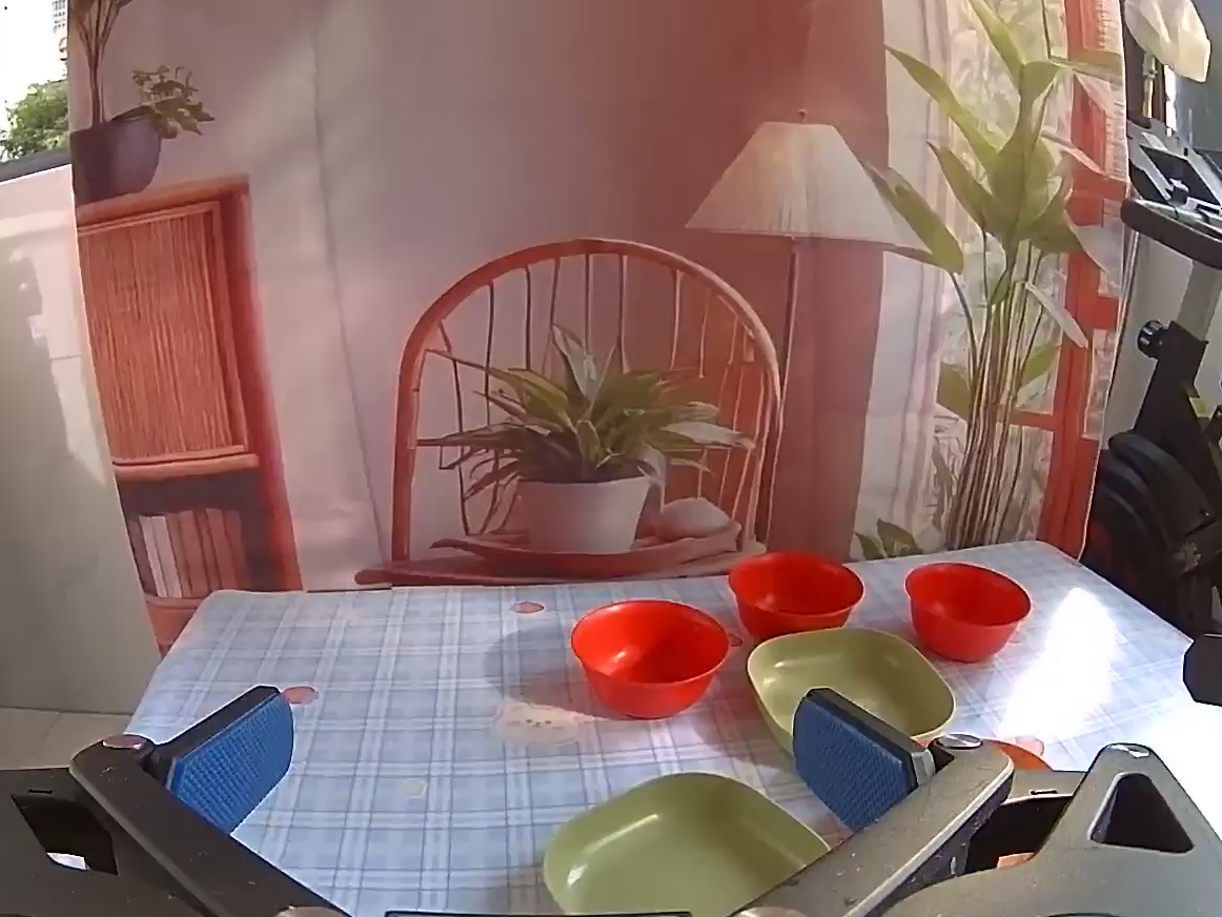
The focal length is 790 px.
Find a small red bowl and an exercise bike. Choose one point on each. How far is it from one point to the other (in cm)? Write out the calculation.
Small red bowl: pixel (650, 658), depth ≈ 64.5 cm
Exercise bike: pixel (1170, 530), depth ≈ 85.5 cm
Difference across the image ≈ 82.0 cm
Depth difference = 85.5 - 64.5 = 21.0 cm
Straight-line distance = √(difference across the image² + depth difference²) = √(82.0² + 21.0²) = 84.6 cm
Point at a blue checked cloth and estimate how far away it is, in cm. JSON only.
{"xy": [416, 796], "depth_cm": 51.4}
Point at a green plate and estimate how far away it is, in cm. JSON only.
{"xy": [872, 668], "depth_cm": 60.4}
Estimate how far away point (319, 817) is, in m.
0.489
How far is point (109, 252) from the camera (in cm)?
72.7
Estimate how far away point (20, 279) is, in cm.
107.6
